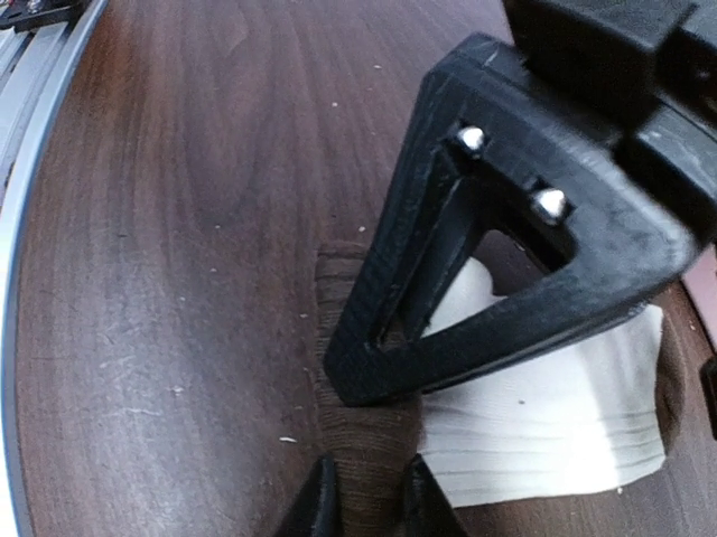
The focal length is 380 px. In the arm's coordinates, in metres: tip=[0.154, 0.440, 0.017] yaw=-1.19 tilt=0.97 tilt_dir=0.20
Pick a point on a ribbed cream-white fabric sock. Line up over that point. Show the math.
Ribbed cream-white fabric sock: pixel (561, 424)
Spot straight below the gripper: (364, 469)
Error right in the picture ≈ 0.075 m
Error up in the picture ≈ 0.010 m
Picture right, in the arm's axes = (cos(yaw), sin(yaw)) = (cos(-1.19), sin(-1.19)) = (0.372, -0.928)
Picture up, in the arm's axes = (-sin(yaw), cos(yaw)) = (0.928, 0.372)
Move = error right * picture right + error up * picture up = 0.075 * (0.372, -0.928) + 0.010 * (0.928, 0.372) = (0.037, -0.066) m
Target = tip + move = (0.154, 0.440) + (0.037, -0.066) = (0.191, 0.374) m
Distance to move = sqrt(0.037^2 + (-0.066)^2) = 0.076 m
Lined up before the move (within 0.02 m)? 0.076 >= 0.02, so no
